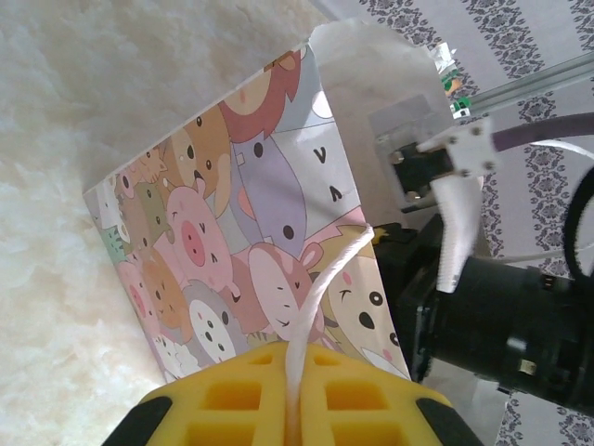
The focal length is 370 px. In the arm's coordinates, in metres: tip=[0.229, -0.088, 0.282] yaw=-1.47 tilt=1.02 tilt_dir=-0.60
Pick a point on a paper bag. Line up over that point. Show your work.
Paper bag: pixel (251, 232)
Spot straight below the gripper: (36, 331)
Error right in the picture ≈ 0.032 m
Error up in the picture ≈ 0.048 m
Picture right, in the arm's axes = (cos(yaw), sin(yaw)) = (cos(-1.47), sin(-1.47)) = (0.101, -0.995)
Picture up, in the arm's axes = (-sin(yaw), cos(yaw)) = (0.995, 0.101)
Move = error right × picture right + error up × picture up = 0.032 × (0.101, -0.995) + 0.048 × (0.995, 0.101) = (0.051, -0.027) m
Target = tip + move = (0.229, -0.088) + (0.051, -0.027) = (0.280, -0.115) m
Length of the move = √(0.051² + (-0.027)²) = 0.058 m
Lined up to begin with (within 0.02 m)? 0.058 ≥ 0.02, so no
